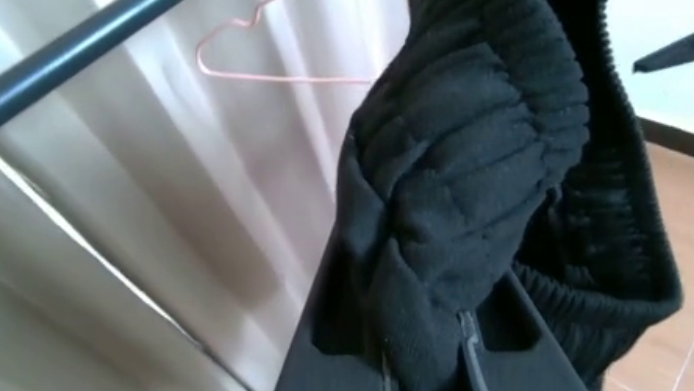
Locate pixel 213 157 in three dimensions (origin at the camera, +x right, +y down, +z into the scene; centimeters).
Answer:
(-21.5, -6.1, 84.1)

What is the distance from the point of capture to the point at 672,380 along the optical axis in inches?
46.95

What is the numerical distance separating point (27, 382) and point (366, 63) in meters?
0.79

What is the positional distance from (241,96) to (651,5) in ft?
3.98

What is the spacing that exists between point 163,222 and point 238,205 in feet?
0.47

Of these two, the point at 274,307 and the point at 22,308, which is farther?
the point at 274,307

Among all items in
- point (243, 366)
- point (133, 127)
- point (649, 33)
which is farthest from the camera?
point (649, 33)

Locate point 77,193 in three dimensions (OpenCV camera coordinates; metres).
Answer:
(-0.347, -0.002, 0.670)

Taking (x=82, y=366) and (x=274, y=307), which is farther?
(x=274, y=307)

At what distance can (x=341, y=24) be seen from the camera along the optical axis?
3.151 ft

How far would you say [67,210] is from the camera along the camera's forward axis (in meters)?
0.66

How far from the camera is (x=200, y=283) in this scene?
3.105ft

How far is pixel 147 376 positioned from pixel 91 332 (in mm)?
183

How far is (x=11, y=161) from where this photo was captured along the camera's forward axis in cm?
58.4

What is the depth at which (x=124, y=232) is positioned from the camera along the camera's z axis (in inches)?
29.60

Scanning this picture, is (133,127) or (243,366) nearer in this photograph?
(133,127)

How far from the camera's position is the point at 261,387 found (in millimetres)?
1177

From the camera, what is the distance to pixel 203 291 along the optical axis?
37.72 inches

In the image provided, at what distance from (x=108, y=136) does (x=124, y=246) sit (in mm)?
164

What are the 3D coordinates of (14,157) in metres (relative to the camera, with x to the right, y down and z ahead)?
(-0.371, -0.042, 0.585)

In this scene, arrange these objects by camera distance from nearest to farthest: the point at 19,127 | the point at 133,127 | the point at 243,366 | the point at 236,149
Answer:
the point at 19,127 < the point at 133,127 < the point at 236,149 < the point at 243,366

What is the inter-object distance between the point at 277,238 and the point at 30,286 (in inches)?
19.40

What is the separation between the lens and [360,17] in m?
0.98
